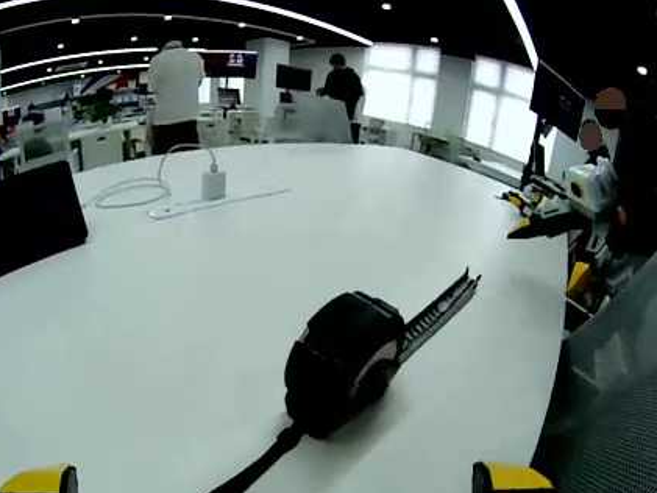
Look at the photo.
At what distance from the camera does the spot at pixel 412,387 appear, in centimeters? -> I'd estimate 24.7 centimeters.
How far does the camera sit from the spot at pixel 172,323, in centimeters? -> It's about 27.2 centimeters away.
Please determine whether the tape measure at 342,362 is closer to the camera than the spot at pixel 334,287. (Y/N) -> Y
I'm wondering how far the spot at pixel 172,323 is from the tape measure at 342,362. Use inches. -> That's roughly 7.1 inches.
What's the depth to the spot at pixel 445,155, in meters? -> About 5.155 meters from the camera.
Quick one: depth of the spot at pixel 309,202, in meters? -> About 0.651 meters from the camera.
